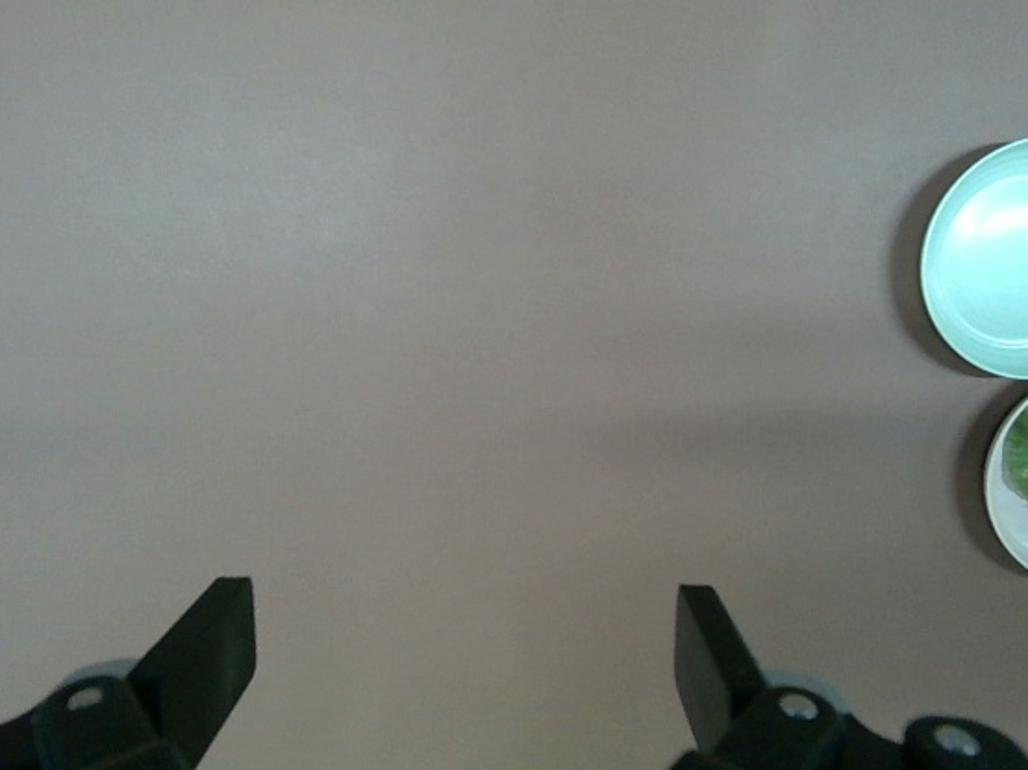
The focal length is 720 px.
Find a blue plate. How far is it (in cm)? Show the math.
Pixel: (1010, 252)
Edges: (1009, 145), (1009, 376)
Size in pixels = 376 − 145 = 231 px
Real size ≈ 19.1 cm
Distance = focal length × real size ÷ size in pixels = 720 × 19.1 ÷ 231 = 59.5 cm
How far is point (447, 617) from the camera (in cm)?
65.2
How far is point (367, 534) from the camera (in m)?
0.641
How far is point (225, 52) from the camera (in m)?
0.584
